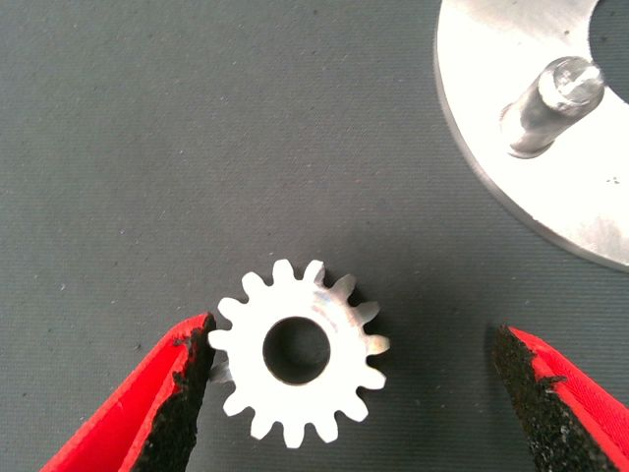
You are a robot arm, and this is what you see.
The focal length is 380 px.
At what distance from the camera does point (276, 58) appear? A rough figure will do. Maybe 120 mm.
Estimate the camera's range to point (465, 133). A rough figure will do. I'd say 107 mm.
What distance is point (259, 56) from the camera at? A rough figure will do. Point (259, 56) sits about 121 mm away.
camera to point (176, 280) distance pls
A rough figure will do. About 112 mm from the camera.
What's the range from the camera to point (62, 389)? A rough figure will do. Point (62, 389) sits about 109 mm away.
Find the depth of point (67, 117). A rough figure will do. Looks like 121 mm.
